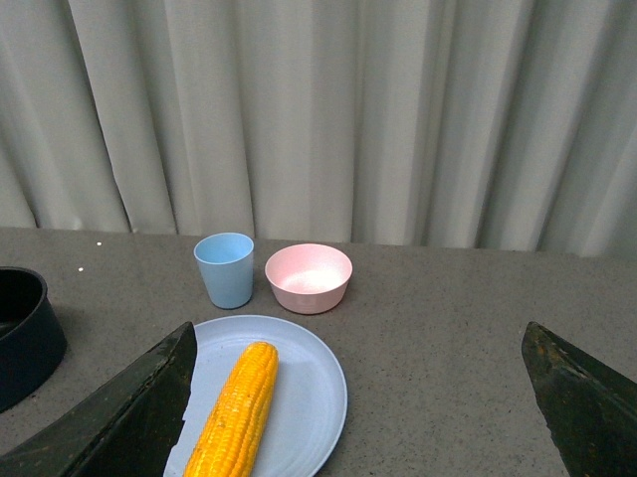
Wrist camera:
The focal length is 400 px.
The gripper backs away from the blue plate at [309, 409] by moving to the right.
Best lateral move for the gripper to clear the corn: right.
